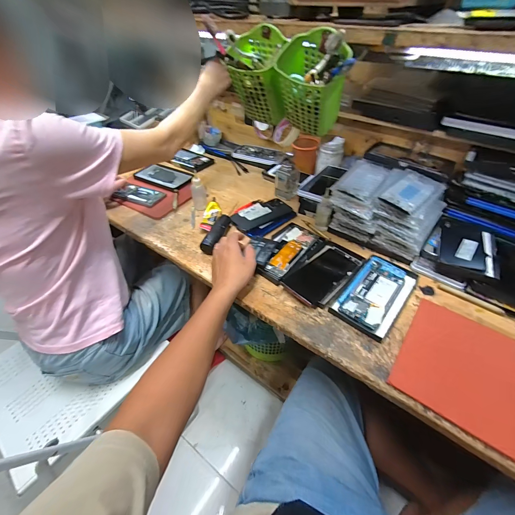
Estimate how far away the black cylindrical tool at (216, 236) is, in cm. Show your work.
Opposite edges: (228, 216), (202, 252)
Actual span across the line of sight ≈ 10.4 cm
Span in the image = √((228 − 202)² + (252 − 216)²) = 44 px
Focal length ≈ 280 px
Depth = focal length × actual span ÷ span in the image = 280 × 10.4 ÷ 44 = 66.2 cm
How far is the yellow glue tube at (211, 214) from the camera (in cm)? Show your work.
Opposite edges: (218, 203), (200, 228)
Actual span across the line of sight ≈ 8.1 cm
Span in the image = √((218 − 200)² + (228 − 203)²) = 31 px
Depth = focal length × actual span ÷ span in the image = 280 × 8.1 ÷ 31 = 73.2 cm
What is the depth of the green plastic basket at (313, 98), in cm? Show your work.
Opposite edges: (301, 33), (325, 135)
Actual span across the line of sight ≈ 16.5 cm
Span in the image = √((325 − 301)² + (135 − 33)²) = 105 px
Depth = focal length × actual span ÷ span in the image = 280 × 16.5 ÷ 105 = 44.0 cm
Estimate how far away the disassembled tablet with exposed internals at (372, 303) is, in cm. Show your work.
Opposite edges: (393, 263), (354, 327)
Actual span across the line of sight ≈ 14.4 cm
Span in the image = √((393 − 354)² + (327 − 263)²) = 75 px
Depth = focal length × actual span ÷ span in the image = 280 × 14.4 ÷ 75 = 53.8 cm
